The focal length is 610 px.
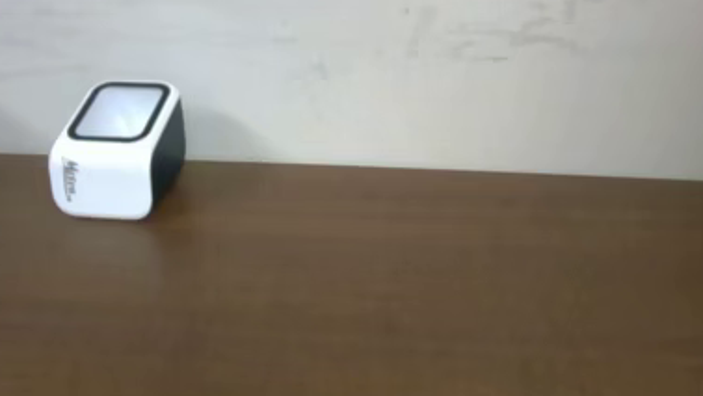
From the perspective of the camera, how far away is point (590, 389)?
34.3cm

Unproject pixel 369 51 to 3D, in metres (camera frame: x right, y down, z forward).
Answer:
(0.017, -0.141, 0.592)

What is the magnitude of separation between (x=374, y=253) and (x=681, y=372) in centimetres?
22.7

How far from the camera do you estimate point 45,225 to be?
518mm

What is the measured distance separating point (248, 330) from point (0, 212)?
297 millimetres

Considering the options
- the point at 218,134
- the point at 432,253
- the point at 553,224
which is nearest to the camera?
the point at 432,253

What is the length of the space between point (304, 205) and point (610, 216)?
0.915 feet

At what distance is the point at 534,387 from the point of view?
0.344 m

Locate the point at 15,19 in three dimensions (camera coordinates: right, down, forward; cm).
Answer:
(-33.2, -17.6, 60.5)

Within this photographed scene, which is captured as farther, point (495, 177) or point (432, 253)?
point (495, 177)

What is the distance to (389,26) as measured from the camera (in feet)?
1.906

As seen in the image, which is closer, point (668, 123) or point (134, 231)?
point (134, 231)

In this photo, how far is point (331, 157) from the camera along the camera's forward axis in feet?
2.105

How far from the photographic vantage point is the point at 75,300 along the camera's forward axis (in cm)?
42.1

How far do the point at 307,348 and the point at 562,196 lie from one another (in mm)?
323

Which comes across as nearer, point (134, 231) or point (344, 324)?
point (344, 324)

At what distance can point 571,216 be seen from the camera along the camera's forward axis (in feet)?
1.781

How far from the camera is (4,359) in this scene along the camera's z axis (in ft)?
1.194

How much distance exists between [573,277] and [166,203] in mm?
360

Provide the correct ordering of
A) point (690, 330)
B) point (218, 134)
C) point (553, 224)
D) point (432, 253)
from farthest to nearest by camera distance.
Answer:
1. point (218, 134)
2. point (553, 224)
3. point (432, 253)
4. point (690, 330)

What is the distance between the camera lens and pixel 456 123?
615mm

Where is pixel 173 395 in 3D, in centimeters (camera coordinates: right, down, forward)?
(-10.1, 11.3, 33.8)

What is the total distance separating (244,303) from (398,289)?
11.1 cm
